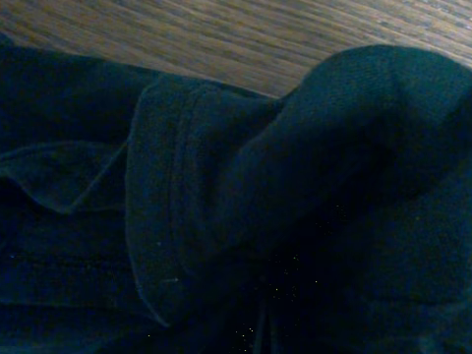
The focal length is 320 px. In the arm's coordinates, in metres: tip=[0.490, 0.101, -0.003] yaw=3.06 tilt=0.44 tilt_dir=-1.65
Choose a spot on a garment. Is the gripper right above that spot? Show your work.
Garment: pixel (166, 193)
Spot straight below the gripper: (264, 291)
Error right in the picture ≈ -0.028 m
Error up in the picture ≈ 0.029 m
Picture right, in the arm's axes = (cos(yaw), sin(yaw)) = (cos(3.06), sin(3.06)) = (-0.997, 0.082)
Picture up, in the arm's axes = (-sin(yaw), cos(yaw)) = (-0.082, -0.997)
Move = error right · picture right + error up · picture up = -0.028 · (-0.997, 0.082) + 0.029 · (-0.082, -0.997) = (0.026, -0.031) m
Target = tip + move = (0.490, 0.101) + (0.026, -0.031) = (0.516, 0.070) m
Distance to move = √(0.026² + (-0.031)²) = 0.040 m
Lined up (within 0.02 m)? 0.040 ≥ 0.02, so no
